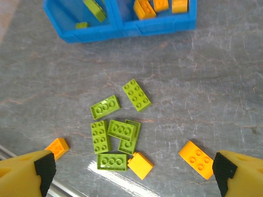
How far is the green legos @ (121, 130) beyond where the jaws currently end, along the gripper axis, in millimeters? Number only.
195
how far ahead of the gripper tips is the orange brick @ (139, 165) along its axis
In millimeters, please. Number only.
145
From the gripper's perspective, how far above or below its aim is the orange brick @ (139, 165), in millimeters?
173 down
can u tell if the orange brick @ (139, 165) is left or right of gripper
right
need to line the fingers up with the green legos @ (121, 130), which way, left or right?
left
